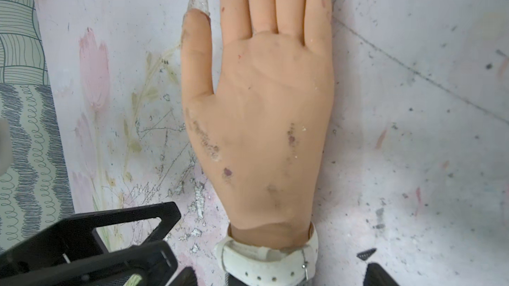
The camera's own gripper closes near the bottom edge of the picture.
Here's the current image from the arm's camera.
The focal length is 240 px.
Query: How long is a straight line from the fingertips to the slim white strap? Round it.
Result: From the end effector fingertips to the slim white strap it is 2 centimeters.
